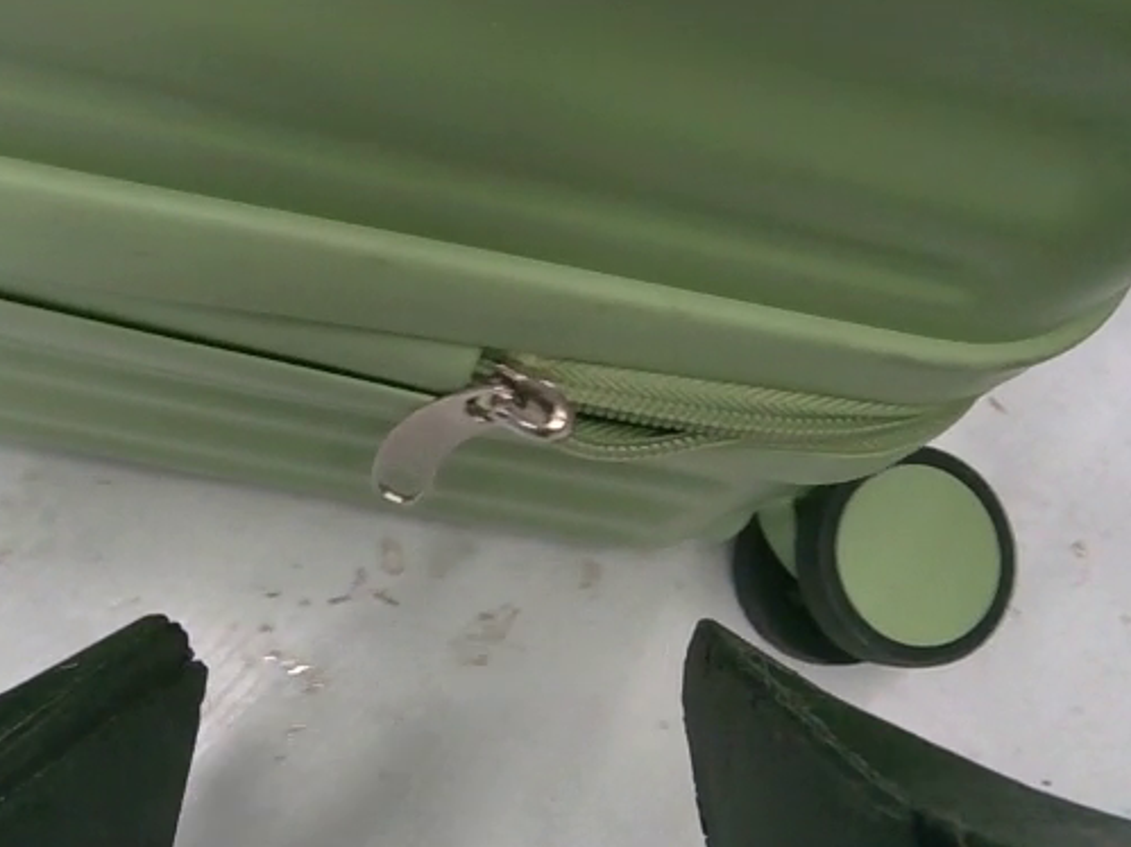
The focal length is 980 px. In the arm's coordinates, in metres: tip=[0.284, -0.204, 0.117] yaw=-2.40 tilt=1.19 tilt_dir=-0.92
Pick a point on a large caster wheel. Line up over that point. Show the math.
Large caster wheel: at (873, 567)
Going straight down, the gripper lands at: (358, 712)
Gap right in the picture ≈ 0.118 m
Gap up in the picture ≈ 0.032 m
Picture right, in the arm's axes = (cos(yaw), sin(yaw)) = (cos(-2.40), sin(-2.40)) = (-0.737, -0.675)
Picture up, in the arm's axes = (-sin(yaw), cos(yaw)) = (0.675, -0.737)
Move = gap right · picture right + gap up · picture up = 0.118 · (-0.737, -0.675) + 0.032 · (0.675, -0.737) = (-0.065, -0.103) m
Target = tip + move = (0.284, -0.204) + (-0.065, -0.103) = (0.219, -0.307) m
Distance to move = √((-0.065)² + (-0.103)²) = 0.122 m
Lined up to begin with (within 0.02 m)? 0.122 ≥ 0.02, so no
